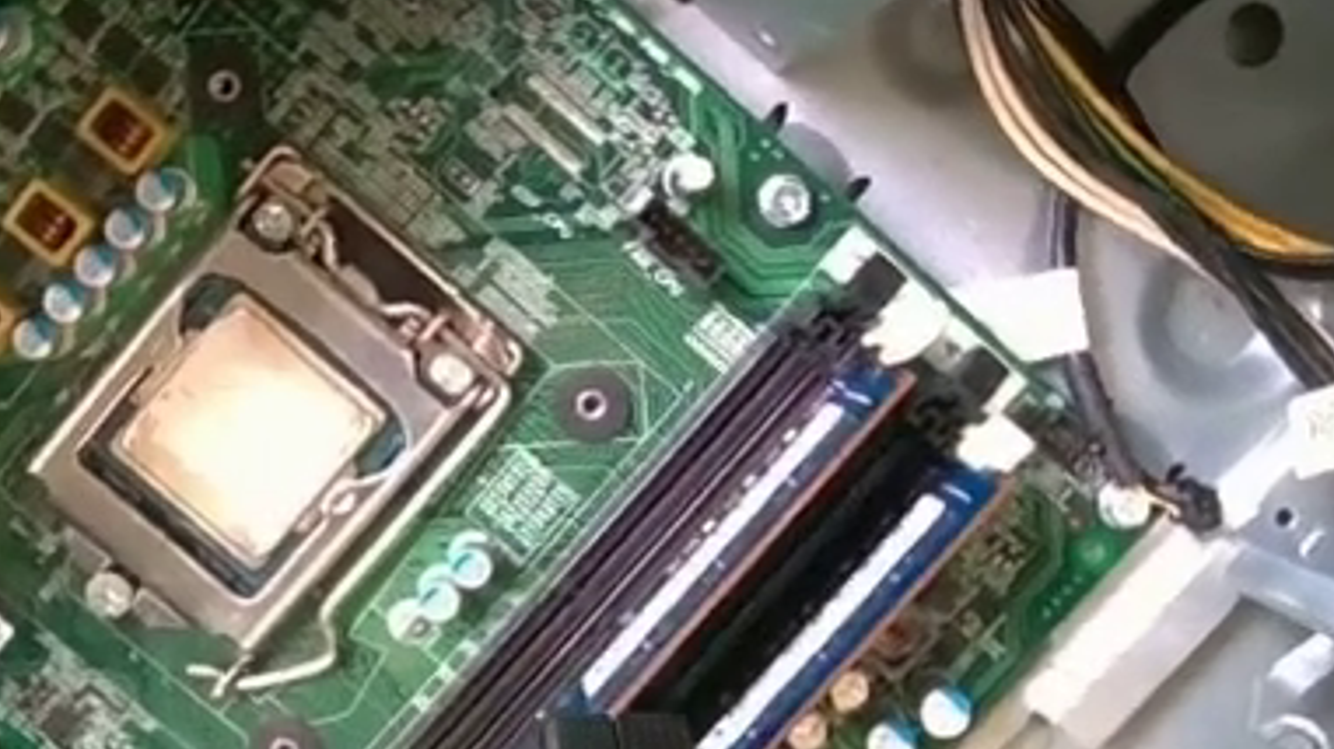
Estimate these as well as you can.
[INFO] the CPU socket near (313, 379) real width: 0.07 metres
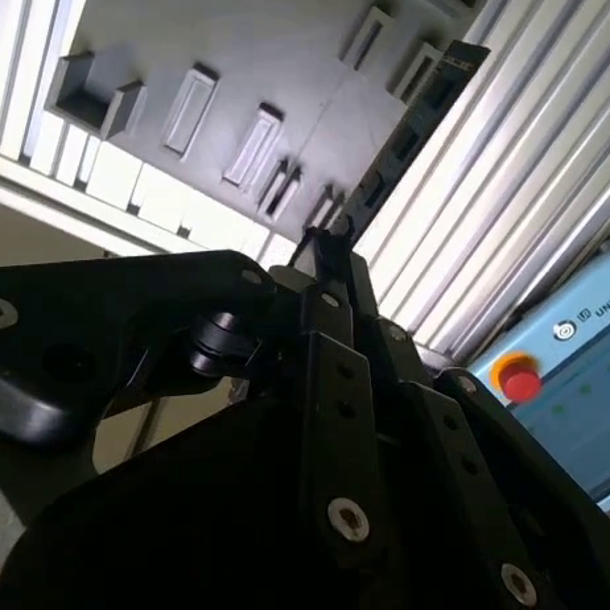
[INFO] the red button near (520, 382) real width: 0.03 metres
